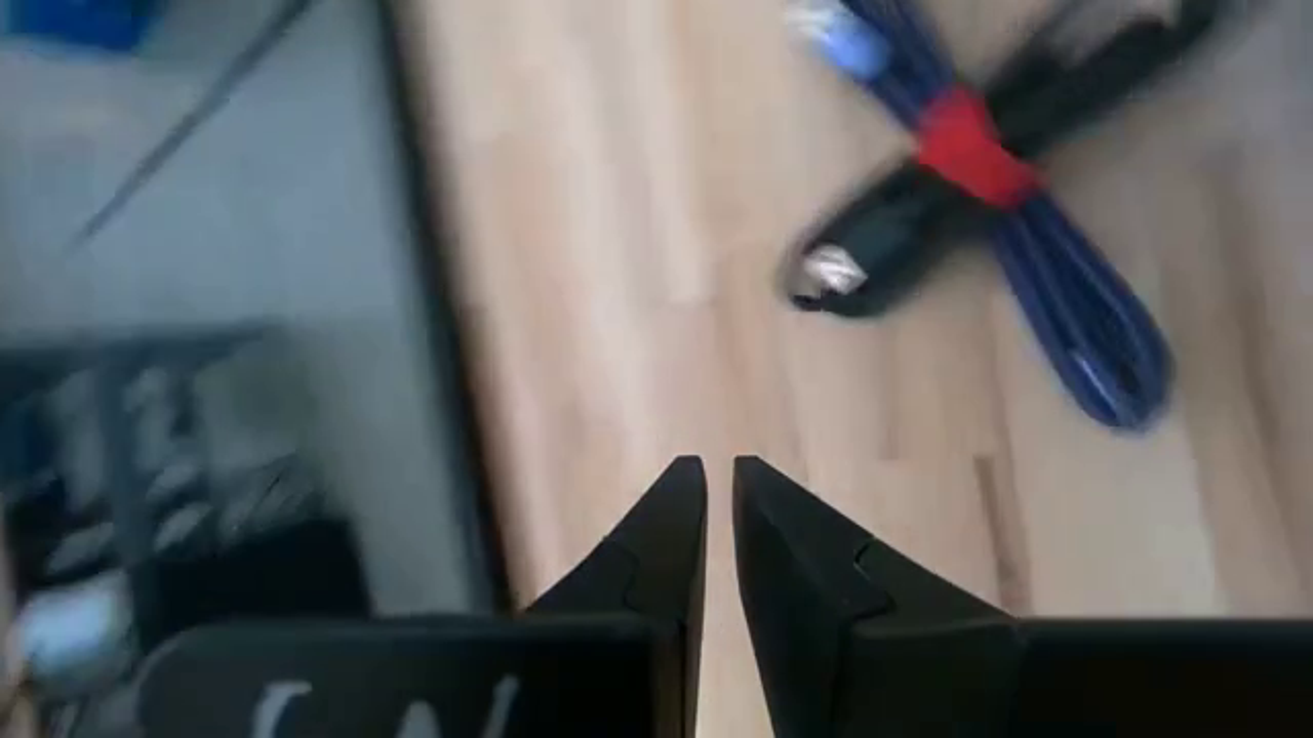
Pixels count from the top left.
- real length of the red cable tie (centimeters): 3.4
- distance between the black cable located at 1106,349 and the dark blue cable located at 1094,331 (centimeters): 0.6
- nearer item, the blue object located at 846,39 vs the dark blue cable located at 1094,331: dark blue cable
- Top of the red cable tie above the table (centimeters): 4.1
